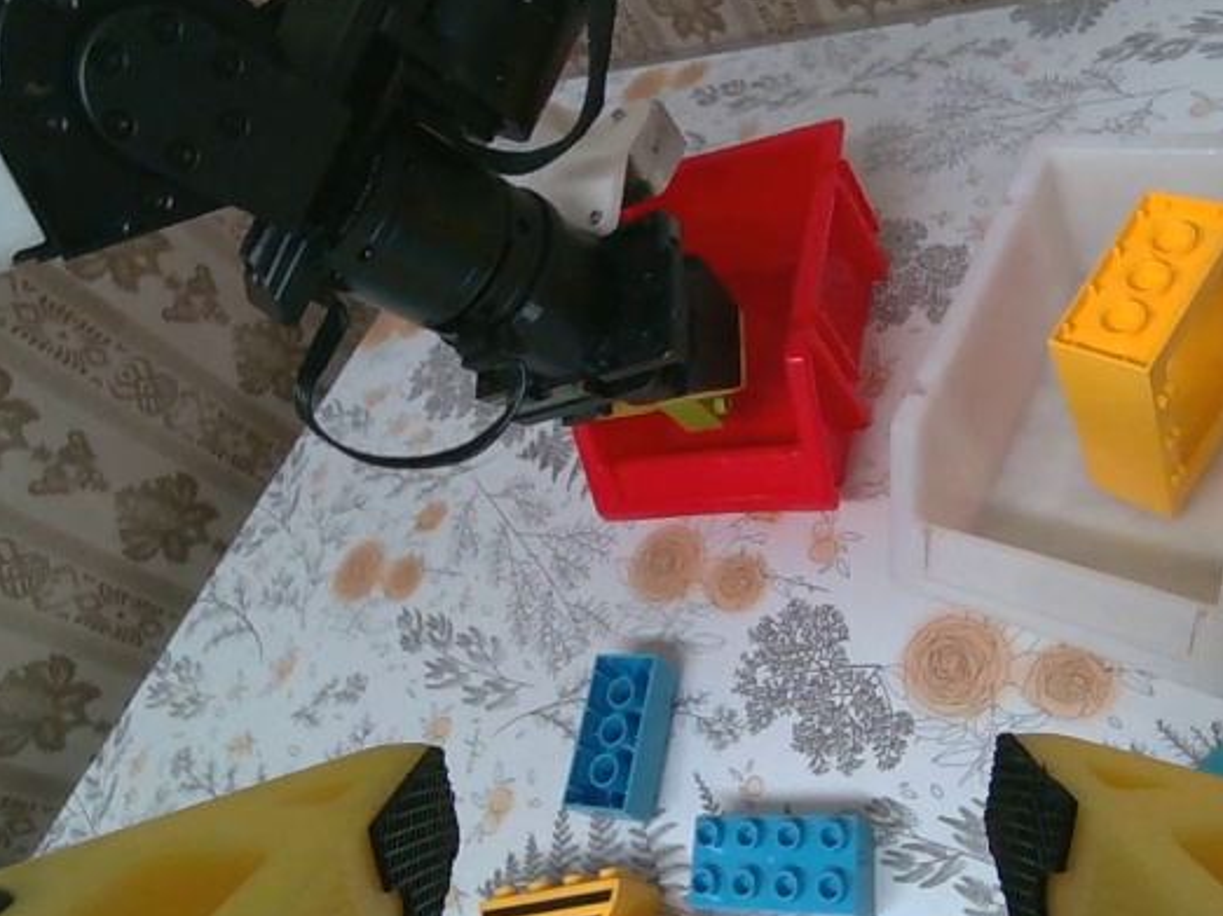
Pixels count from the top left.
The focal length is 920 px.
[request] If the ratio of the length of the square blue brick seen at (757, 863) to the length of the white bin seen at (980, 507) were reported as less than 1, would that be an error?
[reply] No.
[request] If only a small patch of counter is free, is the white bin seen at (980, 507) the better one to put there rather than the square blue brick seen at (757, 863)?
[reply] No.
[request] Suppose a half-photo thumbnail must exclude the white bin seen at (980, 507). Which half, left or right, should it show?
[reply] Left.
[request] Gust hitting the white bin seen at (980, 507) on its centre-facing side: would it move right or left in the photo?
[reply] Right.
